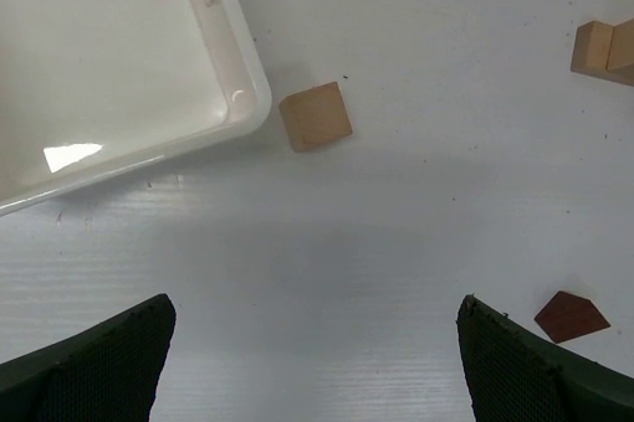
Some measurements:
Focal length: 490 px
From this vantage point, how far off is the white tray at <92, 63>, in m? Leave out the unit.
0.259
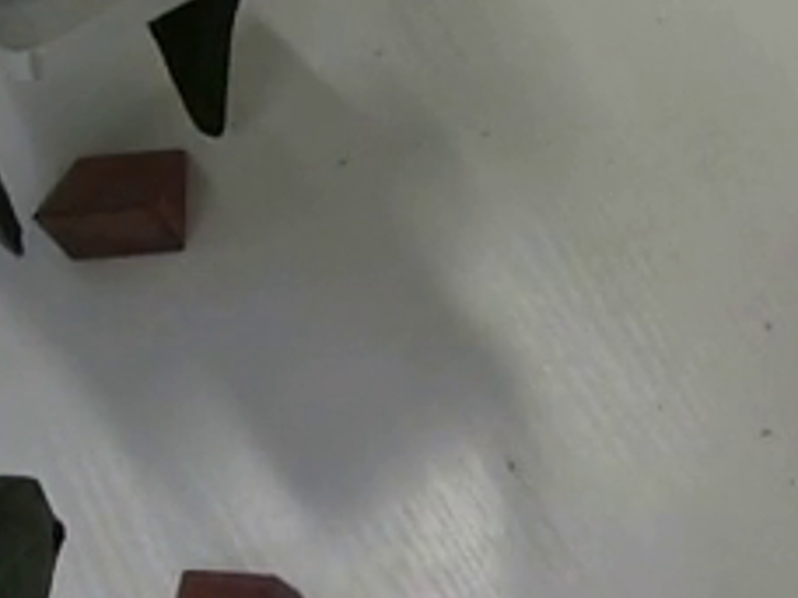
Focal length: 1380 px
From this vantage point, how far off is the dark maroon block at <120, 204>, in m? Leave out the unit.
0.336
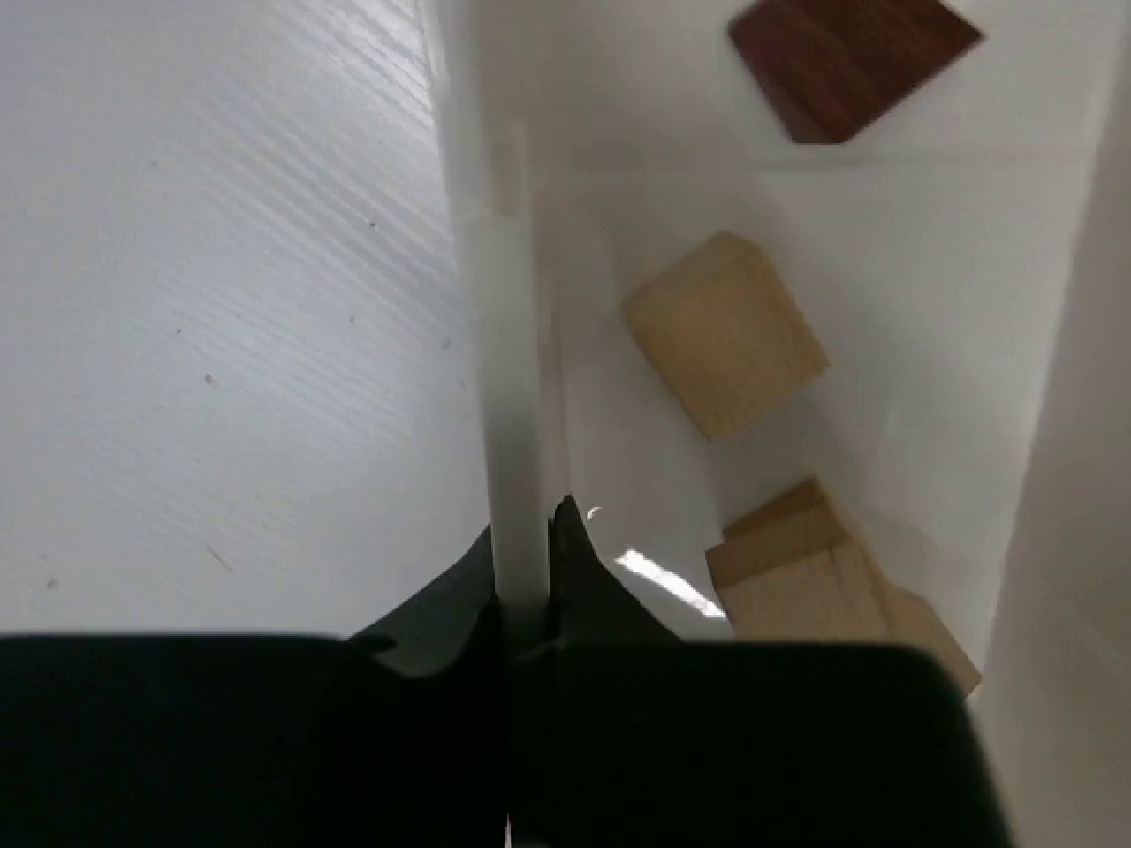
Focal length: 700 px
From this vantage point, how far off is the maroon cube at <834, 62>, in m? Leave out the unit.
0.139
